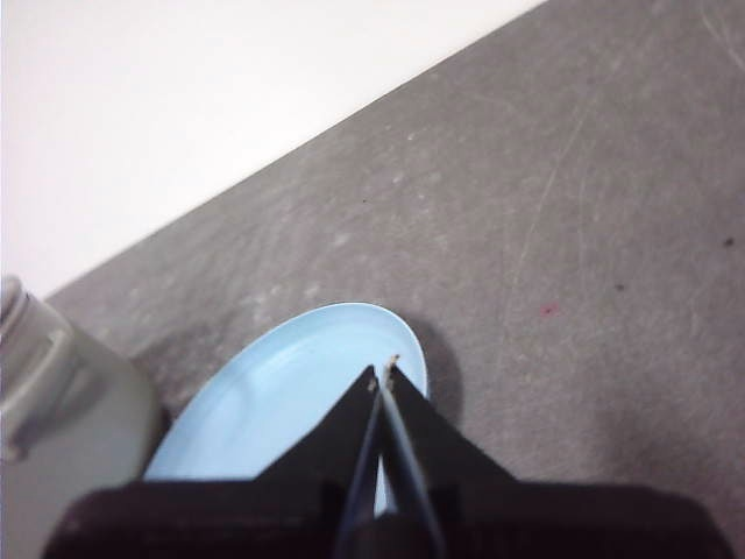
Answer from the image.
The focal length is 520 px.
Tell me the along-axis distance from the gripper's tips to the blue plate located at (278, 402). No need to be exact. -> 18 centimetres.
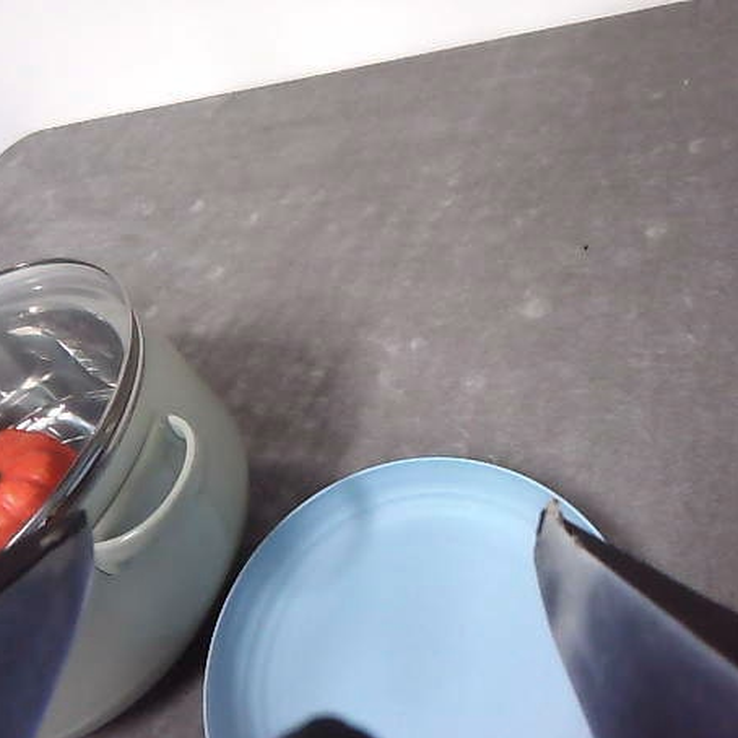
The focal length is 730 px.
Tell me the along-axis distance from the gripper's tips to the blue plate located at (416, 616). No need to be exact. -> 18 centimetres.
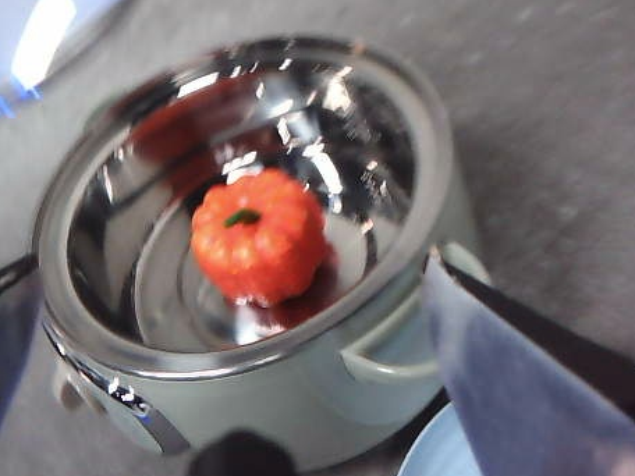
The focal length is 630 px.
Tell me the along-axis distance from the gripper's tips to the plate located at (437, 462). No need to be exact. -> 13 centimetres.
